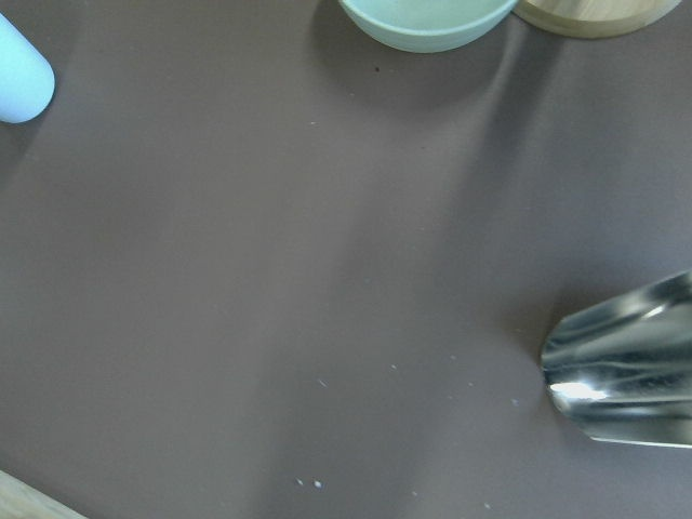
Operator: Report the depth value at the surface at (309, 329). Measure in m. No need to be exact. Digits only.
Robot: 0.33
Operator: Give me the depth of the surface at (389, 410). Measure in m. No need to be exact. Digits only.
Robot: 0.31
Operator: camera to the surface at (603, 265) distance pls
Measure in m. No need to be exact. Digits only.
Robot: 0.31
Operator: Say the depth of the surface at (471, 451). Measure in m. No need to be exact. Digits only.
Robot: 0.31
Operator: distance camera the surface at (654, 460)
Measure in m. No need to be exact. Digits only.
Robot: 0.29
